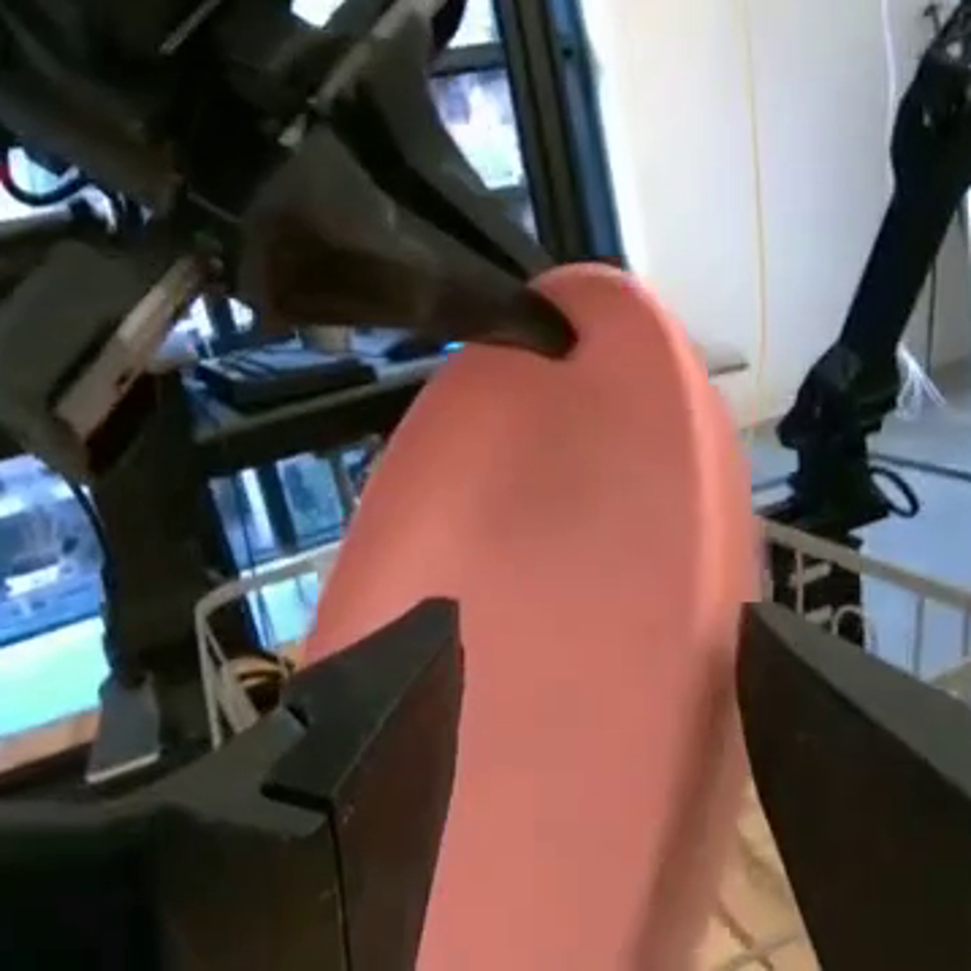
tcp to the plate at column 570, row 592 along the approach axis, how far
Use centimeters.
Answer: ~9.2 centimeters
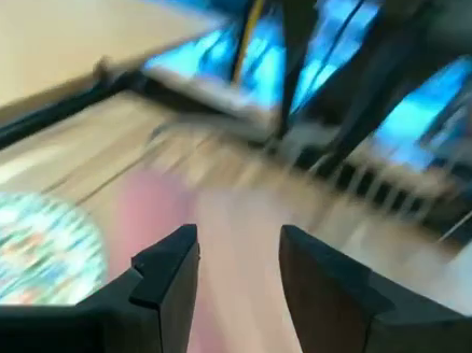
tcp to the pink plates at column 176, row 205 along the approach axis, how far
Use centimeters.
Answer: ~33.1 centimeters
